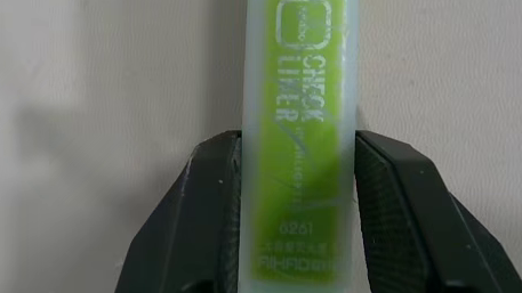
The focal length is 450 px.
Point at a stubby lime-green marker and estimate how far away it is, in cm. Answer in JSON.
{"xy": [299, 95], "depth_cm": 9.2}
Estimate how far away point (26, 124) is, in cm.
11.8
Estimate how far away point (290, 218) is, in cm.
9.2
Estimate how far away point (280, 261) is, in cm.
9.2
